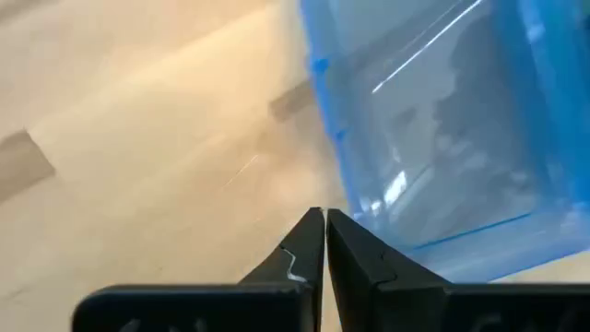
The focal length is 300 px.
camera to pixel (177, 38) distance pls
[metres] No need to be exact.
0.15
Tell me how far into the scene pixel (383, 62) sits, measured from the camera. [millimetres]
179
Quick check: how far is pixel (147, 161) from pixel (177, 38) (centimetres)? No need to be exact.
7
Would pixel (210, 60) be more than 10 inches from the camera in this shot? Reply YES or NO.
NO
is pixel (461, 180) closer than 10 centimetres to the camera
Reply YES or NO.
NO
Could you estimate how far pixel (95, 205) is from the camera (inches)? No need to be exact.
5
